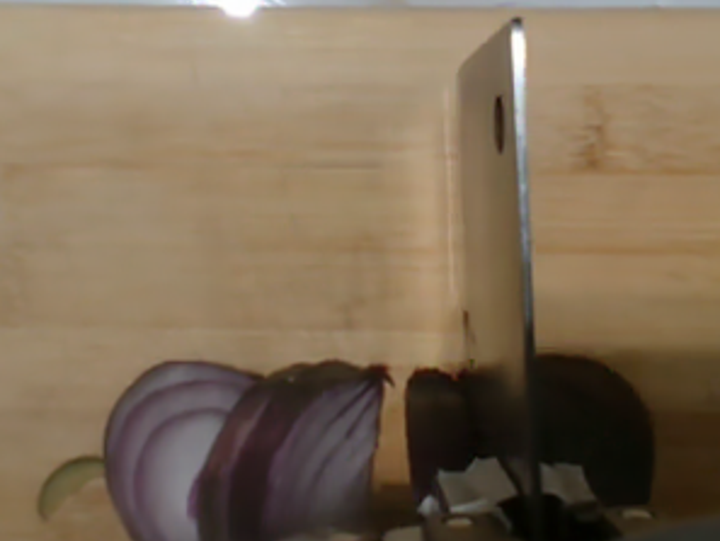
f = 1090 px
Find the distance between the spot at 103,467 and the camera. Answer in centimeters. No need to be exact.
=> 27
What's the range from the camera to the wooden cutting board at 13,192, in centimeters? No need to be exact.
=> 26
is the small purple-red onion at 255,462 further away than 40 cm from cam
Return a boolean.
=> false
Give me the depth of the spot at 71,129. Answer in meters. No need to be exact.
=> 0.26
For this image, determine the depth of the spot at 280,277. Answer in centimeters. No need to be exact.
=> 27
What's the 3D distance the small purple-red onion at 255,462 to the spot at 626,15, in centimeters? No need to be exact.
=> 14
